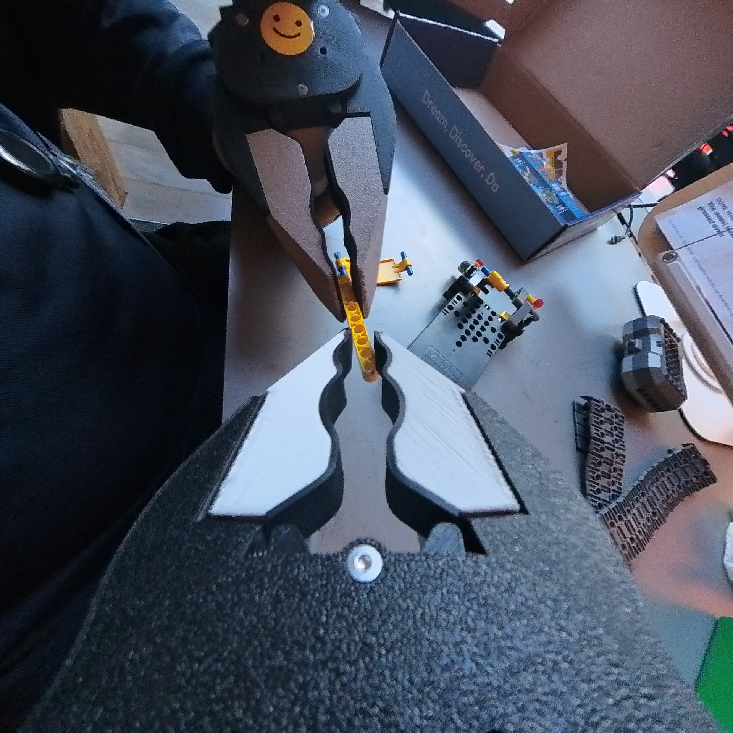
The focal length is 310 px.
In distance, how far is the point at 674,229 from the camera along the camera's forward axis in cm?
33.6

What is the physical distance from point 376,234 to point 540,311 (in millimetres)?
255

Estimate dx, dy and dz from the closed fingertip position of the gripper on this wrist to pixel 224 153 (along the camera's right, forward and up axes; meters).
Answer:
(-0.070, 0.000, 0.092)

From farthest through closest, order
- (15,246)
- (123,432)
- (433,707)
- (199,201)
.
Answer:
(199,201) > (123,432) > (15,246) > (433,707)

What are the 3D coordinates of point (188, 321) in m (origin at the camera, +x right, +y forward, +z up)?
(-0.146, 0.252, 0.037)

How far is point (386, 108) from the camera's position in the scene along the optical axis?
0.16 meters

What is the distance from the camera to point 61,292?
0.16 m

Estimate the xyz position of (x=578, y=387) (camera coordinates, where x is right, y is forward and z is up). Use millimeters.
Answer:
(212, 309, -21)

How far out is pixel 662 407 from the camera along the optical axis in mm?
308

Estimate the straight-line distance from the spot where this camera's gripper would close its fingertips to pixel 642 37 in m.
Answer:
0.60

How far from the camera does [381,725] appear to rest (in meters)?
0.04

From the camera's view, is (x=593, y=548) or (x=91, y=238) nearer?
(x=593, y=548)

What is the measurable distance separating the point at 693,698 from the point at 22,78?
0.45 meters

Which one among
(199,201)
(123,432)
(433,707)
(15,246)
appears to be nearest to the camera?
(433,707)

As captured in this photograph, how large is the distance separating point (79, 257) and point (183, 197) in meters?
1.14

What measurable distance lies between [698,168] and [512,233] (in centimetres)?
140.4

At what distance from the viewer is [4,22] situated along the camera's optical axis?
0.21 meters

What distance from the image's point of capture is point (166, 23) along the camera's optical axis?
221 millimetres

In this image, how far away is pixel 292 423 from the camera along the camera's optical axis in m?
0.09

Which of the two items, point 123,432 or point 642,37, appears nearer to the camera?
point 123,432

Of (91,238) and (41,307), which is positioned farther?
(91,238)

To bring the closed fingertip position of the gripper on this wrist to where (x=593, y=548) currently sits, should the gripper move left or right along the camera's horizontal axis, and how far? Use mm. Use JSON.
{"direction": "right", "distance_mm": 43}

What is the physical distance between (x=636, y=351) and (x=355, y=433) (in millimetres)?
317

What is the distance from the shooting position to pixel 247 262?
0.779 ft

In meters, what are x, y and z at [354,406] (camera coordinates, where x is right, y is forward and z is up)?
(-0.008, 0.220, -0.028)

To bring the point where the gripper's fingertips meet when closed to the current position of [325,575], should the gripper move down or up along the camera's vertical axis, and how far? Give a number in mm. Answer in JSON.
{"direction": "down", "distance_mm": 48}

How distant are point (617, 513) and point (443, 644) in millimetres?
280
